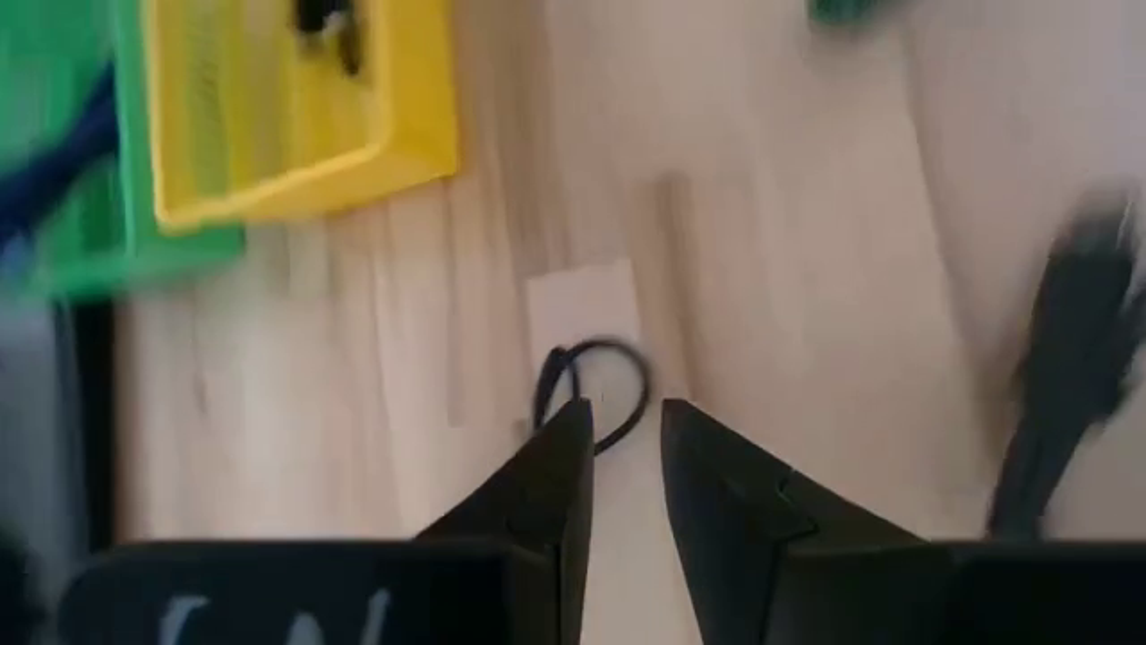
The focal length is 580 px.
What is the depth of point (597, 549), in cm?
20.2
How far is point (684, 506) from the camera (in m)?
0.089
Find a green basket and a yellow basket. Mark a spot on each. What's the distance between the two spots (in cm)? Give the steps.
Green basket: pixel (58, 68), depth ≈ 30.1 cm
Yellow basket: pixel (292, 137), depth ≈ 26.4 cm
Gap in the image plane ≈ 14.9 cm
Depth gap = 30.1 − 26.4 = 3.7 cm
Straight-line distance = √(gap in the image plane² + depth gap²) = √(14.9² + 3.7²) = 15.4 cm
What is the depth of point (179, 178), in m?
0.222
